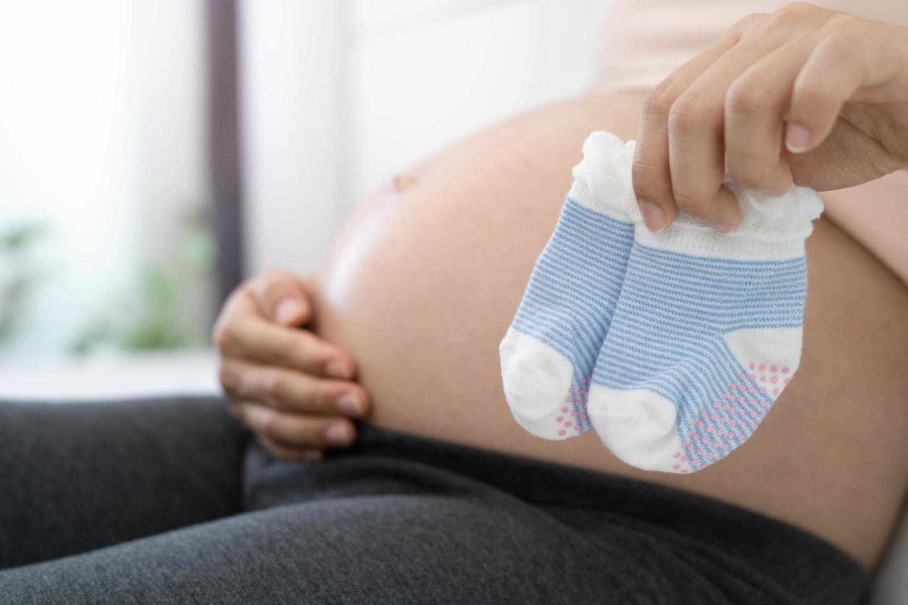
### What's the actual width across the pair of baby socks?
104 mm

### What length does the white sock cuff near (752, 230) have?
57 mm

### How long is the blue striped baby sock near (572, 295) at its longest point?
101 mm

